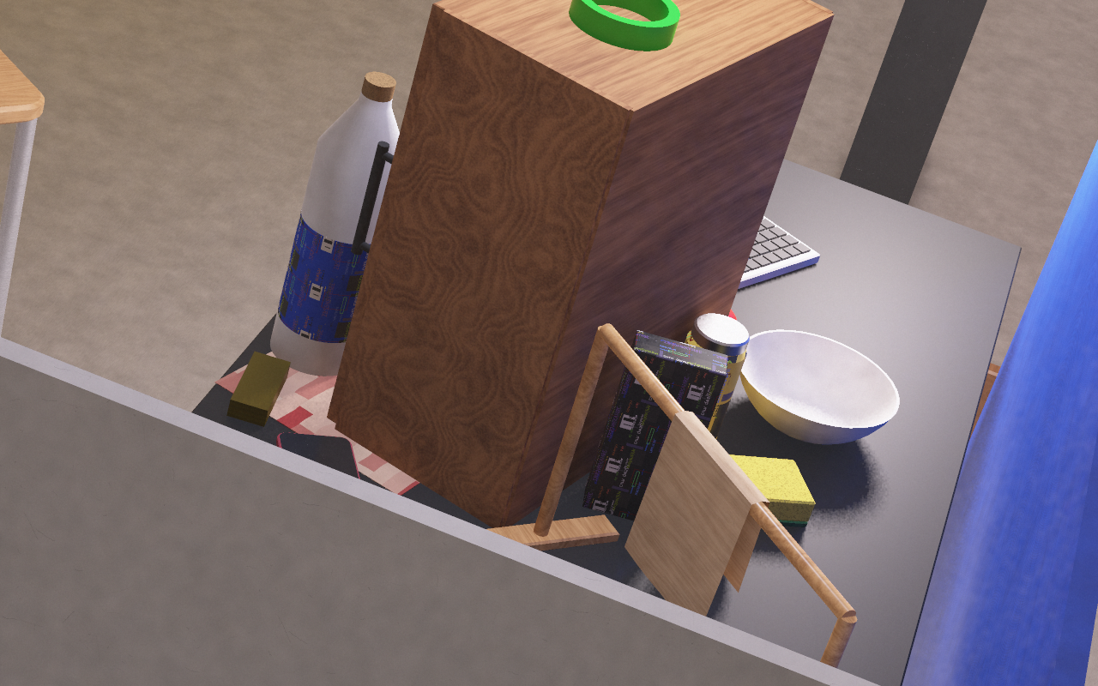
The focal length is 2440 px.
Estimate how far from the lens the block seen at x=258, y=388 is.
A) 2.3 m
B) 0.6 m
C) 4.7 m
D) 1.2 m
A
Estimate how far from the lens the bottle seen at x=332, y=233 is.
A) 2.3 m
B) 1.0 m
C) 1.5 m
A
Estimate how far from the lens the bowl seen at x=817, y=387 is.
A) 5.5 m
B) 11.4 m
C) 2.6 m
C
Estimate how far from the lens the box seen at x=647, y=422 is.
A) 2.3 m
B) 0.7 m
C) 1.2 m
A
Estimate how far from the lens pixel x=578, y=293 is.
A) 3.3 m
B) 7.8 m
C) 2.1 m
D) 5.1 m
C
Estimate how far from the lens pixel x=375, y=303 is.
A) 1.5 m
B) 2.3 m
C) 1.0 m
B
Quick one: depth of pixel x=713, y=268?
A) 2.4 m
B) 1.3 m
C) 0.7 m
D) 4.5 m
A
